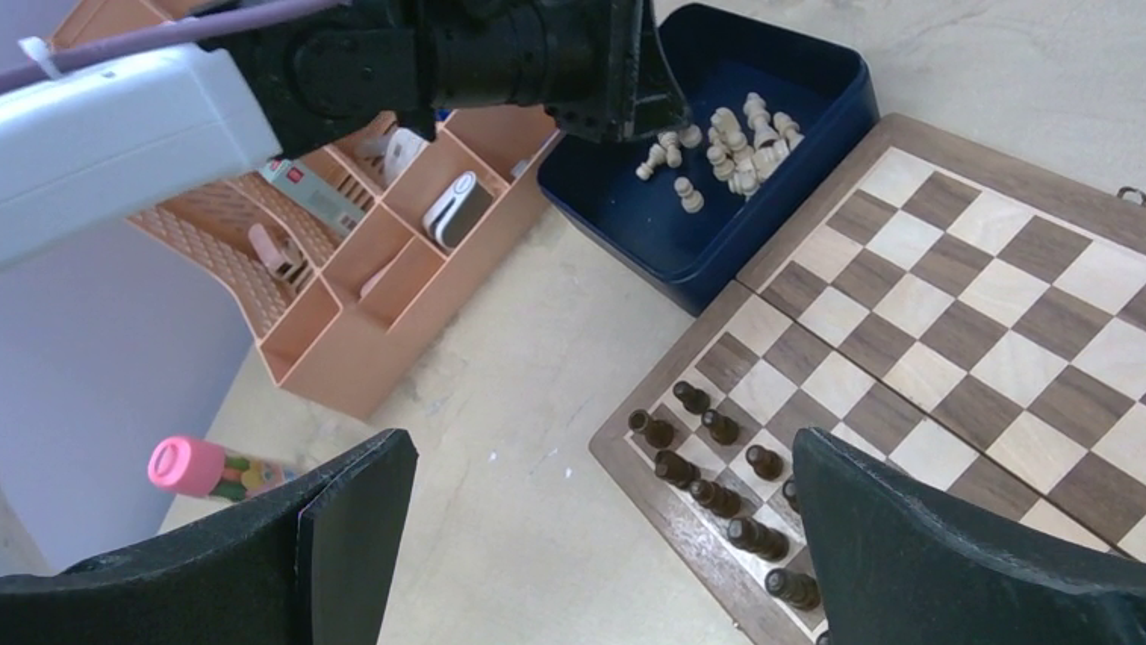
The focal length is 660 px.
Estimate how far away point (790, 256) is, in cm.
40.3
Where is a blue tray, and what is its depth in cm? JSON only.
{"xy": [731, 53], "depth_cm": 51.6}
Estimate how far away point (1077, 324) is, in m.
0.311
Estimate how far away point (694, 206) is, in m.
0.480
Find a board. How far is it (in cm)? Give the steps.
Location: (1027, 299)
Endpoints: (974, 446), (1142, 209)
Size in pixels = sqrt((1142 - 974)^2 + (446 - 209)^2) = 291 px
Physical size: about 14.3 cm
Distance = focal length * physical size / size in pixels = 660 * 14.3 / 291 = 32.4 cm
